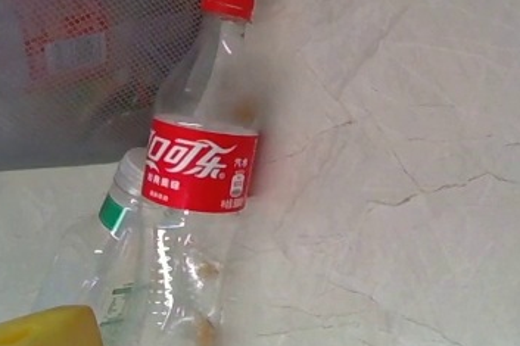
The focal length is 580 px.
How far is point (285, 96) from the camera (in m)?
0.351
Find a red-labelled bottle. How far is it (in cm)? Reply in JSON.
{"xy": [202, 167], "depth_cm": 31.6}
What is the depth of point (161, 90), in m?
0.356
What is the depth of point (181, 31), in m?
0.371
